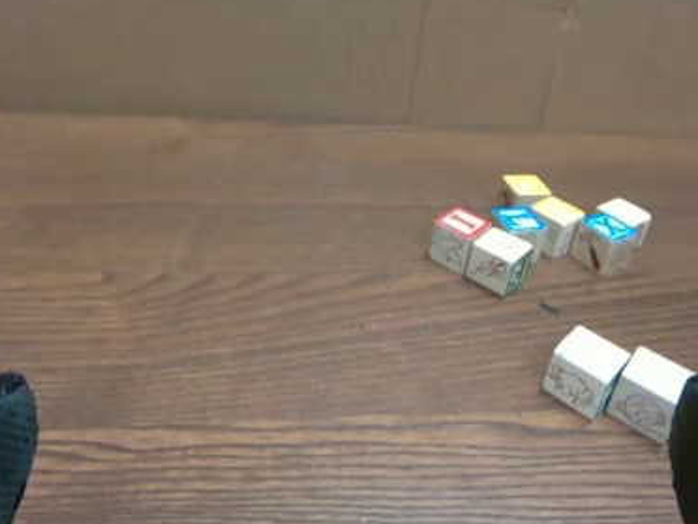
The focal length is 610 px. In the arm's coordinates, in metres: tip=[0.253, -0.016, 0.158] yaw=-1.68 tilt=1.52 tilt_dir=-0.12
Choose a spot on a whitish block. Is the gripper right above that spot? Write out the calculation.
Whitish block: at (590, 359)
Going straight down, the gripper lands: below the image
Error right in the image ≈ 0.143 m
Error up in the image ≈ 0.167 m
Image right, in the arm's axes = (cos(yaw), sin(yaw)) = (cos(-1.68), sin(-1.68)) = (-0.109, -0.994)
Image up, in the arm's axes = (-sin(yaw), cos(yaw)) = (0.994, -0.109)
Move = error right · image right + error up · image up = 0.143 · (-0.109, -0.994) + 0.167 · (0.994, -0.109) = (0.150, -0.160) m
New position = tip + move = (0.253, -0.016) + (0.150, -0.160) = (0.403, -0.176) m
Distance to move = √(0.150² + (-0.160)²) = 0.219 m
Lined up (within 0.02 m)? 0.219 ≥ 0.02, so no
